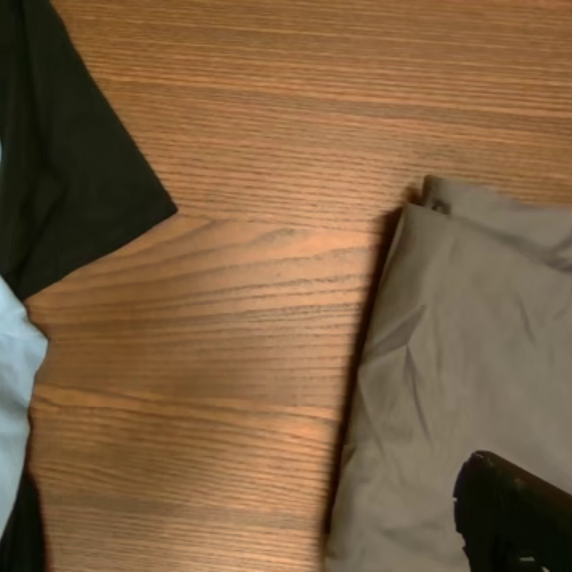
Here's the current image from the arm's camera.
Q: What's the approach-axis offset to the cloth at (544,356) from the fingertips?
A: About 20.6 cm, forward only.
Q: How far should the hand move laterally to line up with the cloth at (544,356)?
A: Should be 21.1 cm to the right.
